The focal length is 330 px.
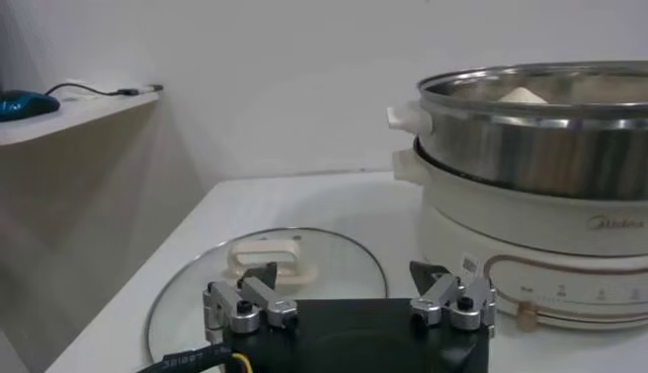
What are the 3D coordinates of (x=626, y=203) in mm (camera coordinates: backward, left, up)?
(-247, -225, -10)

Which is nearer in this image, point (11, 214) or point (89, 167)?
point (89, 167)

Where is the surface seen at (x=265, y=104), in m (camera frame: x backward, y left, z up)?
(-0.689, 0.127, 0.175)

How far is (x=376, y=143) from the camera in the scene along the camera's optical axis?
27.93 inches

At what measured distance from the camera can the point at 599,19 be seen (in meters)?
0.577

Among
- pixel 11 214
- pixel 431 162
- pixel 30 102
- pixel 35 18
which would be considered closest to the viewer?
pixel 431 162

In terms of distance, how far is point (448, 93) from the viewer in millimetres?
449

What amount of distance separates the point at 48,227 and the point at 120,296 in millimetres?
593

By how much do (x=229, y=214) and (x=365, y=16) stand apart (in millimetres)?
441

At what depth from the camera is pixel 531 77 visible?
45.5 centimetres

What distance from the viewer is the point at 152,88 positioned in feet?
2.204

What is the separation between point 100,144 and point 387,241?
66.8 centimetres

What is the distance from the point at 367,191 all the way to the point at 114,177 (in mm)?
583

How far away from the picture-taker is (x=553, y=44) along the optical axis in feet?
1.970

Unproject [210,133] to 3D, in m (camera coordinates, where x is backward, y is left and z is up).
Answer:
(-0.719, 0.254, 0.122)

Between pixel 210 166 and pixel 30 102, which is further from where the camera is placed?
pixel 210 166

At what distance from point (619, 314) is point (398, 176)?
0.779ft

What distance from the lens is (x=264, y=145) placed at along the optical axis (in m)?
0.724

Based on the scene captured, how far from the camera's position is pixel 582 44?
1.954 ft

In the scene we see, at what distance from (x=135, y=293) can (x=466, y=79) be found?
530 mm

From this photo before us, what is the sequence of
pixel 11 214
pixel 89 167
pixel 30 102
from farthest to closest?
pixel 11 214 → pixel 89 167 → pixel 30 102

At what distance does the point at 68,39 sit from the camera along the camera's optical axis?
65.8 cm

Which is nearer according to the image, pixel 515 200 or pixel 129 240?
pixel 515 200
